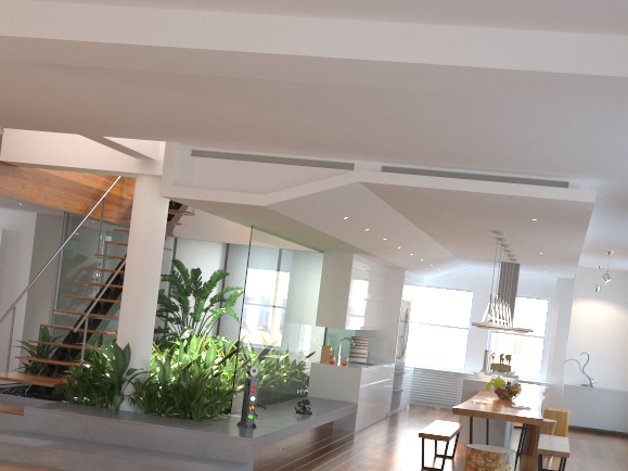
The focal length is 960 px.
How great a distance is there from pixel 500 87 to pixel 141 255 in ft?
17.5

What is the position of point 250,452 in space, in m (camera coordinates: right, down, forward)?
(-0.54, 1.81, 8.01)

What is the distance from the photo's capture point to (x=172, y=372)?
9.25 meters

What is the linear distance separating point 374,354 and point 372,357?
0.20 feet

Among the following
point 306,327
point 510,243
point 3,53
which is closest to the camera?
point 3,53

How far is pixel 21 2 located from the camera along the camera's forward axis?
4742 mm

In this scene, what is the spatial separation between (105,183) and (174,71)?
22.5 feet

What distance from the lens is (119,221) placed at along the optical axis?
1207cm

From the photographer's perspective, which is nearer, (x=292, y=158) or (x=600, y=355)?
(x=292, y=158)

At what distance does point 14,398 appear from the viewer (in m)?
9.21

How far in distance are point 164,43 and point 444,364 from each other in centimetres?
1331

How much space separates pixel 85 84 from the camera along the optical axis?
19.8ft

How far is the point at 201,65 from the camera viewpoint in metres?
4.82

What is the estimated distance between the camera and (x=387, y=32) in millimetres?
4283

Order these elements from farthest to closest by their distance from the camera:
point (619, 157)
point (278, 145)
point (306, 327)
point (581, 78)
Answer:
point (306, 327), point (278, 145), point (619, 157), point (581, 78)

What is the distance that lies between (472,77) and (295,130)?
248 cm

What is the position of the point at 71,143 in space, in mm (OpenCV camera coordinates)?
(-2284, -855, 9376)

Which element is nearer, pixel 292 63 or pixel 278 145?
pixel 292 63

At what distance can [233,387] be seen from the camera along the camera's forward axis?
9.29 m

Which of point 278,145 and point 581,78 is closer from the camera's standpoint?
point 581,78

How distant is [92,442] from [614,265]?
9.25 metres

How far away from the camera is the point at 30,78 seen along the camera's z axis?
240 inches

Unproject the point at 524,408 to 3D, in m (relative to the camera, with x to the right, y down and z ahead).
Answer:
(2.21, 1.81, 9.88)
